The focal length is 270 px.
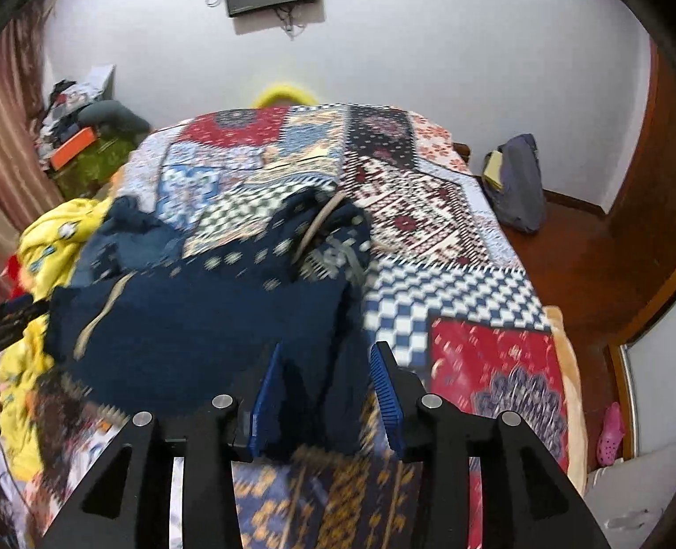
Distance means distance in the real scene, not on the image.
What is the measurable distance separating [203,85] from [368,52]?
0.785 m

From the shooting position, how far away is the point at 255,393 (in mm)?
78

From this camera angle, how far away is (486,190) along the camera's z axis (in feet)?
3.704

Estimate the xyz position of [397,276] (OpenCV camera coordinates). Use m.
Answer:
(0.063, 0.002, 0.283)

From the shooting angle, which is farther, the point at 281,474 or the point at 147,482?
the point at 281,474

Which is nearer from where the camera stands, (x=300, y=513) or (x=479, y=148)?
(x=300, y=513)

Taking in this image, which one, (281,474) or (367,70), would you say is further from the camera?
(367,70)

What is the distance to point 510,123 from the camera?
991mm

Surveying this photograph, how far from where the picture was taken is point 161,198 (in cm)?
42.4

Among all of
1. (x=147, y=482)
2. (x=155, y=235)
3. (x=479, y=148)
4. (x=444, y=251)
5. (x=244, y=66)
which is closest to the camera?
(x=147, y=482)

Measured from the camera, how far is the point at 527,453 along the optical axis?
0.049m

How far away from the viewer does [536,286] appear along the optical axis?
0.869m

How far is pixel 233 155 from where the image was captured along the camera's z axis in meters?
0.479

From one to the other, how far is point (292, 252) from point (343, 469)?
0.168 m

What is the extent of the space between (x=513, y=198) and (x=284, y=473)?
127.6 cm

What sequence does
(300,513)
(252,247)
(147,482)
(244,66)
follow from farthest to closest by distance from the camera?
(244,66), (252,247), (300,513), (147,482)

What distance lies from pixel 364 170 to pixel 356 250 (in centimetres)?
23.7

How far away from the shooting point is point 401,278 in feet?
0.918

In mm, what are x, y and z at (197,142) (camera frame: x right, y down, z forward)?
(-287, -279, 466)

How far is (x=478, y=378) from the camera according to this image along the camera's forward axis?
18.9cm

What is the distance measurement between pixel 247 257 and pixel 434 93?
121.6 cm

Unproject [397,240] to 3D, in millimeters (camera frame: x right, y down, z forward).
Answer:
(77, -45, 345)

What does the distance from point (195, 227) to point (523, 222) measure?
1235 millimetres
